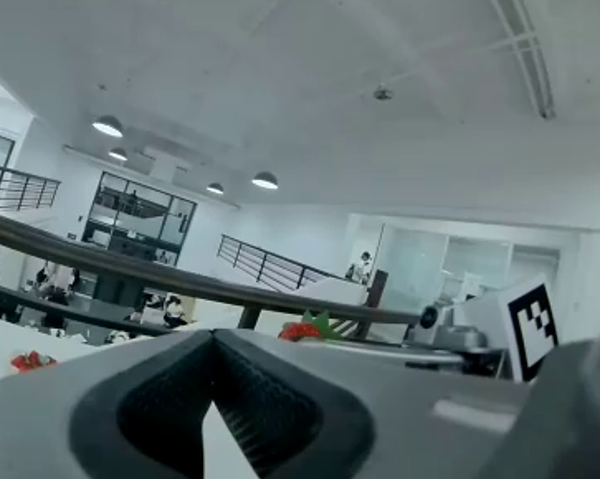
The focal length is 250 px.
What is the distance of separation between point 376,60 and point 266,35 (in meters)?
1.477

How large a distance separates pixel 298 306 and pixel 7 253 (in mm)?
9145

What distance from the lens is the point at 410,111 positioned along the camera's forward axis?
3.708 metres

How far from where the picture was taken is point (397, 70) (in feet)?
9.764

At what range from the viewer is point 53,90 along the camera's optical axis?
8.618 ft

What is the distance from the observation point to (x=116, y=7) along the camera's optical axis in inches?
75.71

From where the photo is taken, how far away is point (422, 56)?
2.661 meters

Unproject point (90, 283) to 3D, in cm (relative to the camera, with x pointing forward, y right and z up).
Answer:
(663.7, -712.2, -178.0)

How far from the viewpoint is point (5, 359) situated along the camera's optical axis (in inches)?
11.45

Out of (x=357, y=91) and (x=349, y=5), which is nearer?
(x=349, y=5)

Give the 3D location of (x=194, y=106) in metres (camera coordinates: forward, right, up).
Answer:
(4.445, -2.076, 2.824)

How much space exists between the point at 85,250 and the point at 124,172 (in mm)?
7399

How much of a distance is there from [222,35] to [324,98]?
6.195 ft

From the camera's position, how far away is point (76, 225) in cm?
547.2

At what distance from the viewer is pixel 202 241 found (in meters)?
7.652

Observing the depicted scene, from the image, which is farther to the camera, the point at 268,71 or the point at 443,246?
the point at 443,246

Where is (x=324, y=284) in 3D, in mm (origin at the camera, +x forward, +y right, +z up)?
(3522, 345, -616)

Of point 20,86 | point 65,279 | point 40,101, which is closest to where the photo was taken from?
point 20,86

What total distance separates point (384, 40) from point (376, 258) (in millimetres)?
4640

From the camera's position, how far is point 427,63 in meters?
2.745

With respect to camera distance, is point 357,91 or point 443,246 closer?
point 357,91

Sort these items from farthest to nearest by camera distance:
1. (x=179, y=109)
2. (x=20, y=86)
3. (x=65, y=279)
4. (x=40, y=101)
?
1. (x=65, y=279)
2. (x=179, y=109)
3. (x=40, y=101)
4. (x=20, y=86)

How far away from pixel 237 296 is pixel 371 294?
3.707 m
